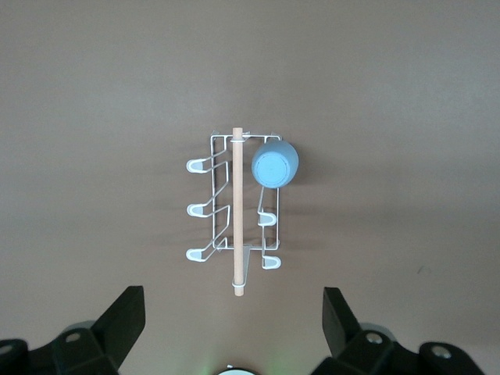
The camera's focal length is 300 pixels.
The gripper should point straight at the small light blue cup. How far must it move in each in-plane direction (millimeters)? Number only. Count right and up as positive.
[42, 77]

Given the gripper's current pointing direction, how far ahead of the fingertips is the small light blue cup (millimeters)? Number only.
274

